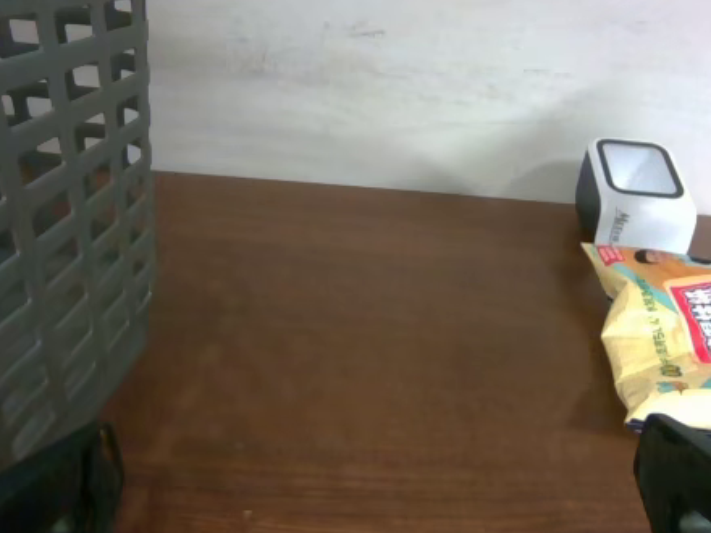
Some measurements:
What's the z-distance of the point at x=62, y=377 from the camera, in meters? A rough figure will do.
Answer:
0.26 m
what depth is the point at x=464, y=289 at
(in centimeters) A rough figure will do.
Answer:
45 cm
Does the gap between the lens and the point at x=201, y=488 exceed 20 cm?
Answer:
yes
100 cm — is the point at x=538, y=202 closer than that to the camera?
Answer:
yes
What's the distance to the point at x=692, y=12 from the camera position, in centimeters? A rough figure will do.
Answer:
51 cm
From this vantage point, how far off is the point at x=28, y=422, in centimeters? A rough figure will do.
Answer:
24 cm
